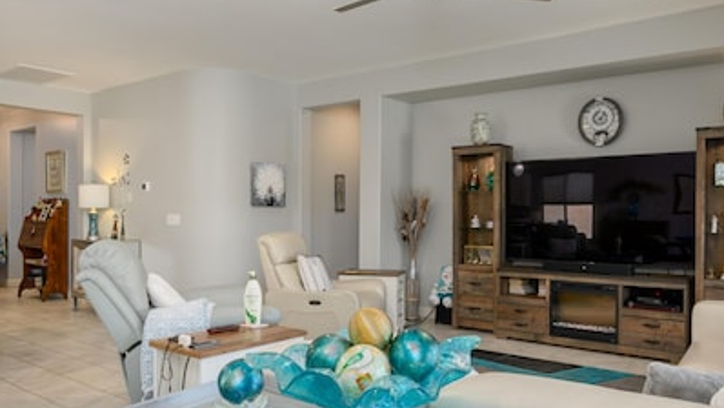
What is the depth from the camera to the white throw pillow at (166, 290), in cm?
330.9
